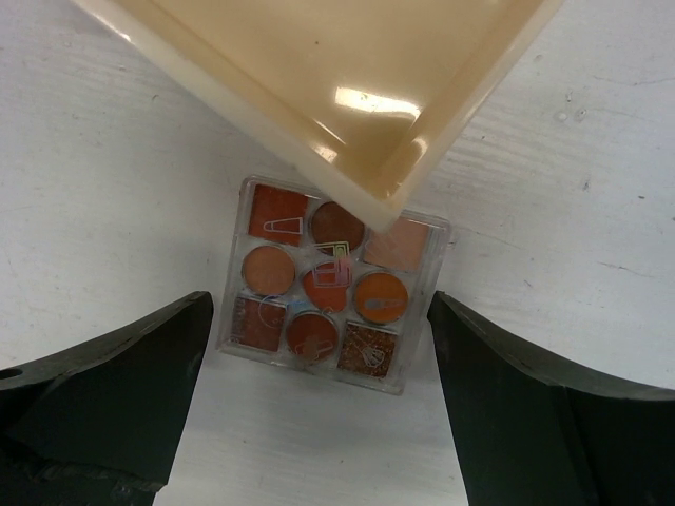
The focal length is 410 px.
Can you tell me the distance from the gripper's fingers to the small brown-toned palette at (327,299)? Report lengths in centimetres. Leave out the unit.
0.3
